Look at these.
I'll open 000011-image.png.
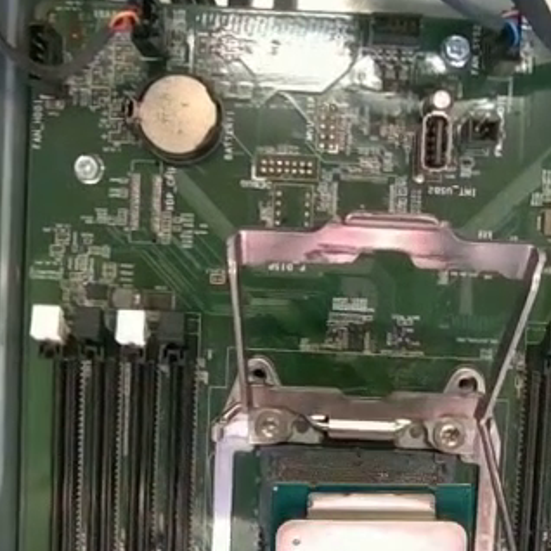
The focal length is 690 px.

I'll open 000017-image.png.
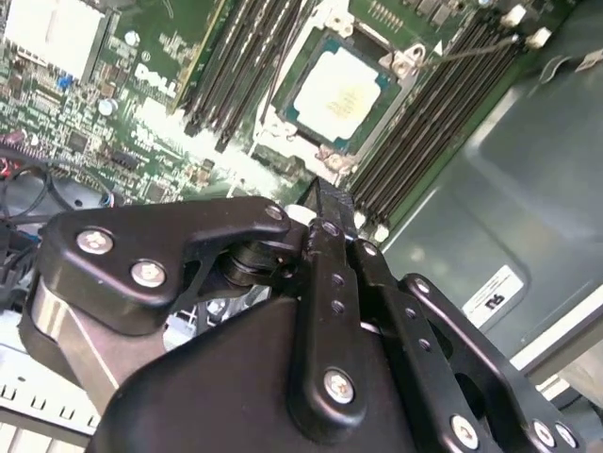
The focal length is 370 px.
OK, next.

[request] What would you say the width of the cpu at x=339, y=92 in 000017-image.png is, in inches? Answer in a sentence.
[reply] To grasp the cpu at x=339, y=92 in 000017-image.png, the gripper must open about 1.7 inches.
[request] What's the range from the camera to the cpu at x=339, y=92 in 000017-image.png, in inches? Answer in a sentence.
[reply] Along the camera's viewing axis, the cpu at x=339, y=92 in 000017-image.png is 9.0 inches out.
